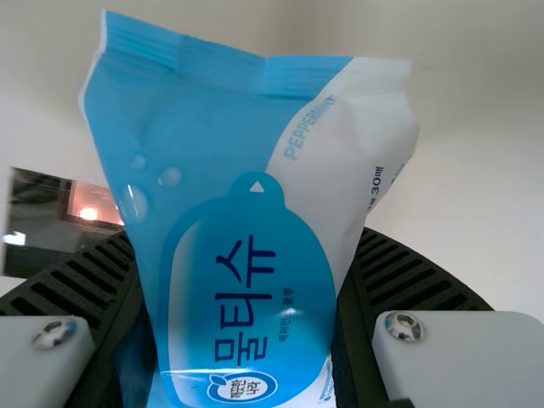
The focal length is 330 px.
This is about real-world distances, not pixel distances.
<question>What is the direct line distance between the point at (530, 101) and the point at (492, 91)? A rough figure will do.</question>
<answer>Approximately 0.03 metres.</answer>
<question>Tell me whether the point at (530, 101) is closer to the camera than the point at (531, 257).</question>
<answer>Yes.</answer>
<question>Kindly provide the distance between the point at (418, 90) and the point at (492, 177). A rough figure will do.</question>
<answer>Approximately 0.08 metres.</answer>
<question>am i right that the point at (518, 276) is further from camera than the point at (418, 90)</question>
<answer>Yes.</answer>
<question>I want to know how far the point at (492, 91) is from the camera. A rough figure will do.</question>
<answer>Approximately 0.18 metres.</answer>
